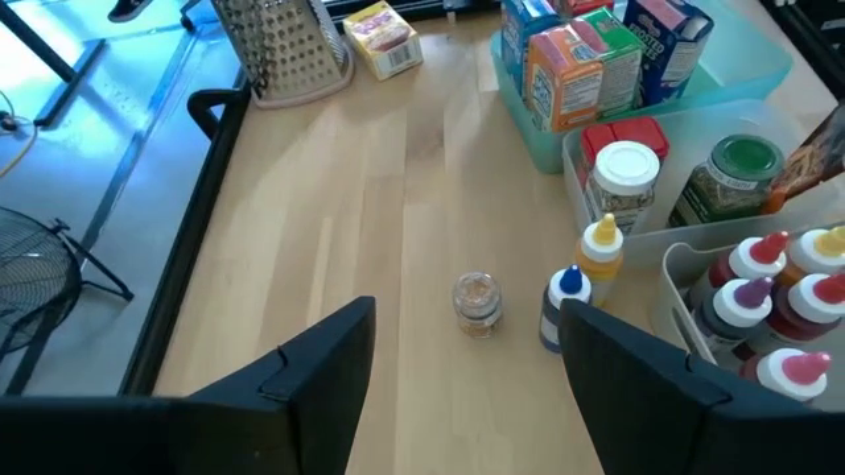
from the fingertips, is the yellow bottle seen at (600,243) under 9.2 cm away
[a] No
[b] Yes

a

from the fingertips, is the tiny jar seen at (477,294) under 50 cm away
[a] No
[b] Yes

b

from the fingertips, is the blue-capped bottle seen at (568,285) under 40 cm away
[a] No
[b] Yes

b

